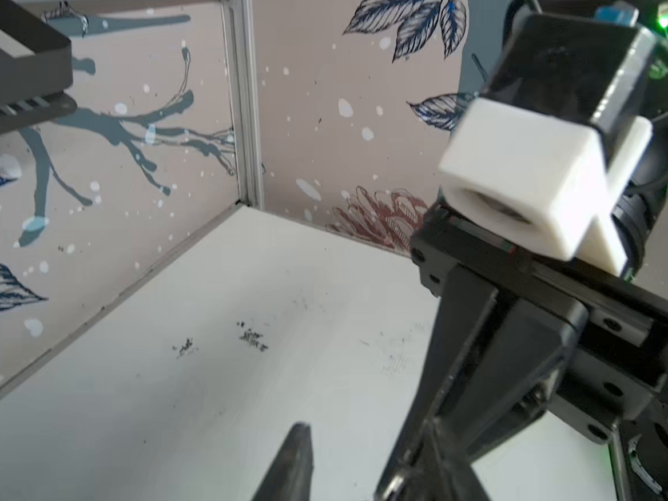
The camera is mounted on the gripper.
<question>Would you say pixel (43, 364) lies more than 300 mm from where the camera is?
[A] No [B] Yes</question>
<answer>B</answer>
<question>How far from the camera would you say pixel (189, 52) is?
[A] 1938 mm [B] 657 mm [C] 1129 mm [D] 383 mm</question>
<answer>B</answer>
<question>hey which is further back, pixel (353, 390) or pixel (496, 438)
[A] pixel (496, 438) [B] pixel (353, 390)</question>
<answer>B</answer>
